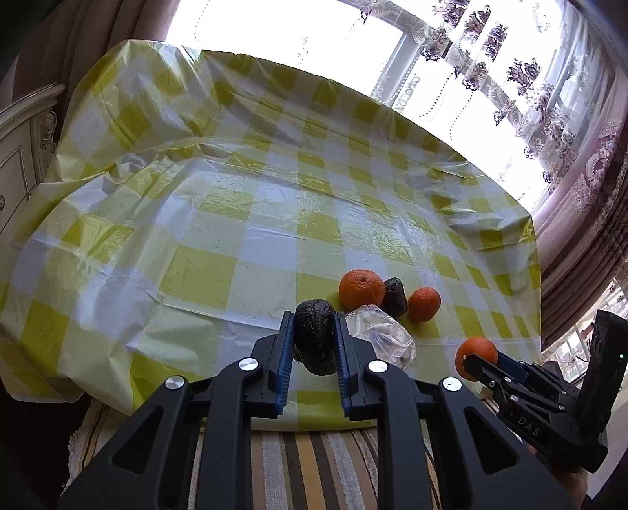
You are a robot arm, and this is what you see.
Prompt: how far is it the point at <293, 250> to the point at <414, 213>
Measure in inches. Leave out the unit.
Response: 12.9

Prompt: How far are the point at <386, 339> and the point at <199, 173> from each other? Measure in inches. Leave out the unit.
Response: 11.4

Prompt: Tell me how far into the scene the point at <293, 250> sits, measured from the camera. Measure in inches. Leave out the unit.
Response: 9.8

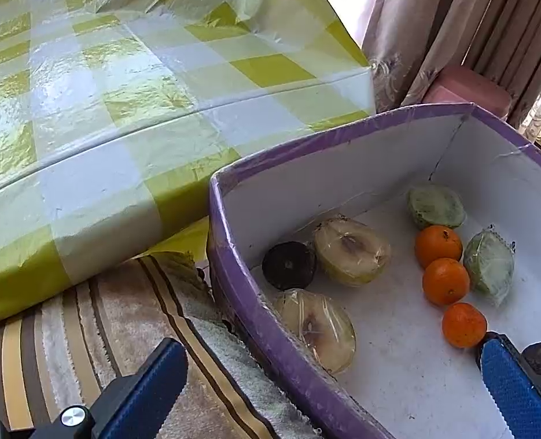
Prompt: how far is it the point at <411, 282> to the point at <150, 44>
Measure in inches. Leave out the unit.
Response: 13.1

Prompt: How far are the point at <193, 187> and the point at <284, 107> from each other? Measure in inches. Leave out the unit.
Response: 4.0

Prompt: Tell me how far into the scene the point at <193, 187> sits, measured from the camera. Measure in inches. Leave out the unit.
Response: 7.4

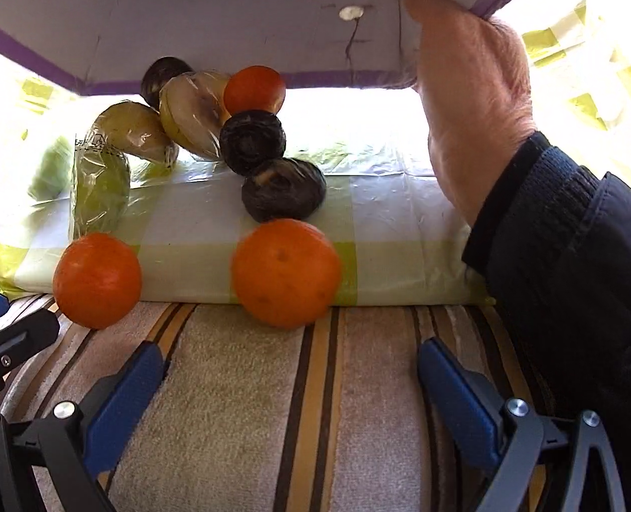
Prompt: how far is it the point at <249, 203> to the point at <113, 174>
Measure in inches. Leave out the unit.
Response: 3.3

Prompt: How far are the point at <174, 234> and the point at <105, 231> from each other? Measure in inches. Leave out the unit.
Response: 1.8

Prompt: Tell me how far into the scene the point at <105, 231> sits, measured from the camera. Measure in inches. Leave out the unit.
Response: 5.8

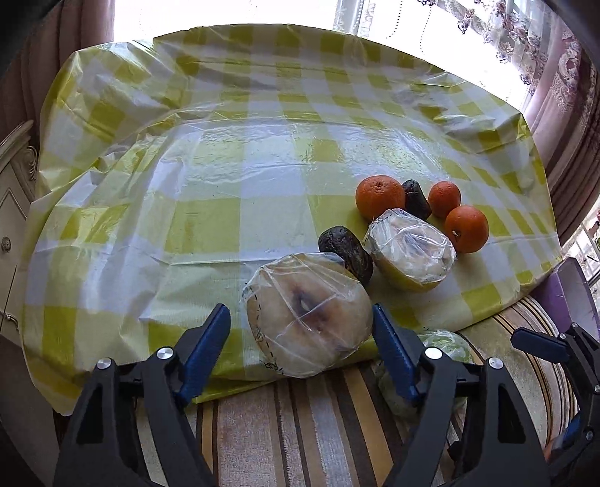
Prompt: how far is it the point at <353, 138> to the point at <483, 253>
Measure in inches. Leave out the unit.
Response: 8.8

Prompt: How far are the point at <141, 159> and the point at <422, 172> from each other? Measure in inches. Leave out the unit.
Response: 13.7

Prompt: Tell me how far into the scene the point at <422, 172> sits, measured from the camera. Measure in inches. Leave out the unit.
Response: 10.3

